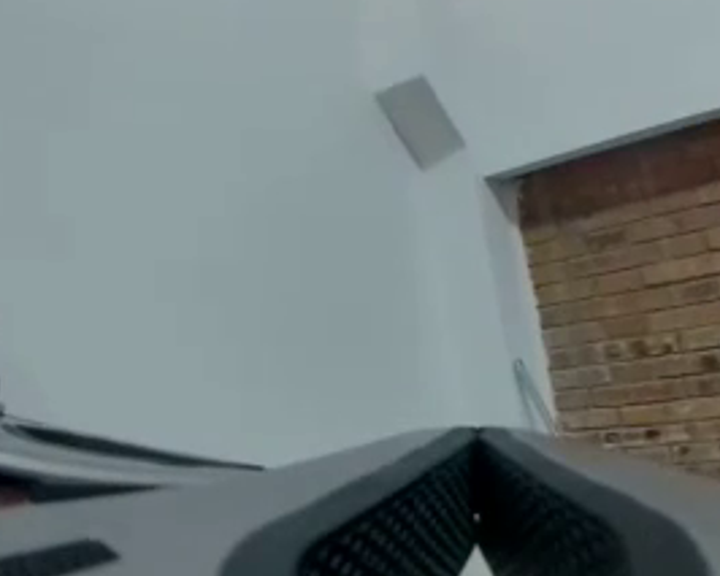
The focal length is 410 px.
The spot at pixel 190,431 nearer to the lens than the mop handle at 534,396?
yes

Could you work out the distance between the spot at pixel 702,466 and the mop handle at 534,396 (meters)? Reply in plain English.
Measured point to point, the spot at pixel 702,466 and the mop handle at 534,396 are 0.476 m apart.

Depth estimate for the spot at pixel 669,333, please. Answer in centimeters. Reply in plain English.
From the lens, the spot at pixel 669,333 is about 80.6 cm away.

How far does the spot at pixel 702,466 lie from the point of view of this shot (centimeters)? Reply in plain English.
Measured from the camera, the spot at pixel 702,466 is 76.3 cm away.

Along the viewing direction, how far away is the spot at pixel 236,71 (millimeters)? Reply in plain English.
The distance from the camera to the spot at pixel 236,71 is 665 mm.

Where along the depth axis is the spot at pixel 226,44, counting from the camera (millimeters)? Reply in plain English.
The distance between the lens and the spot at pixel 226,44 is 650 mm.

